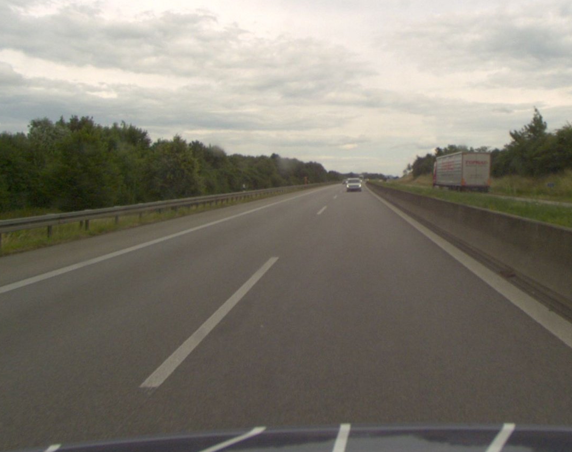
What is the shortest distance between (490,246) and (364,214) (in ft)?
40.7

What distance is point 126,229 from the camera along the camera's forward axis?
17798 mm

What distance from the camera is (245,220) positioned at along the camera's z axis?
806 inches

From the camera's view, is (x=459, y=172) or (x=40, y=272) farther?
(x=459, y=172)

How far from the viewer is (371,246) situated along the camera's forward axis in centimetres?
1156

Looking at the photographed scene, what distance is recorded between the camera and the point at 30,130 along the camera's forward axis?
62.3m

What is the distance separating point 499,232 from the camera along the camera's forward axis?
27.2 feet

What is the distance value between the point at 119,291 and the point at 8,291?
1.92 meters

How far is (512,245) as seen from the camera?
7534 mm

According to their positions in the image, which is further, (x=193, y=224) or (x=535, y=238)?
(x=193, y=224)

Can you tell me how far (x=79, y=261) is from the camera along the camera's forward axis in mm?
11389

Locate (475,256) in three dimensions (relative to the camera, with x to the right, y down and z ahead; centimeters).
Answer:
(376, 59, 915)

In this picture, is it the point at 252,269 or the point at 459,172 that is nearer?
the point at 252,269

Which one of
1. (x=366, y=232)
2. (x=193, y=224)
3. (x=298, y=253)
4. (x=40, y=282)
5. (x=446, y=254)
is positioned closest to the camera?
(x=40, y=282)

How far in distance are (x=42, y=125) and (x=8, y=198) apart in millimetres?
18163

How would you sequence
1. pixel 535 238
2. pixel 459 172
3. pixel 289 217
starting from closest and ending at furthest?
1. pixel 535 238
2. pixel 289 217
3. pixel 459 172

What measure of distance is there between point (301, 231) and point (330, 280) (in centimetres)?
752

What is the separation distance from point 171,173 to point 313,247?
39.4 m

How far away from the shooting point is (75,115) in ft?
241

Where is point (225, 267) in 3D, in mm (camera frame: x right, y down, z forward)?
(-1064, 768, 9722)

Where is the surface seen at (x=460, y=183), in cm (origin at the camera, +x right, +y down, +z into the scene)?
(1622, -385, 4248)

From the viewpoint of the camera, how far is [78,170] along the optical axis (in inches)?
1385

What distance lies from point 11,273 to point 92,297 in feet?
11.0
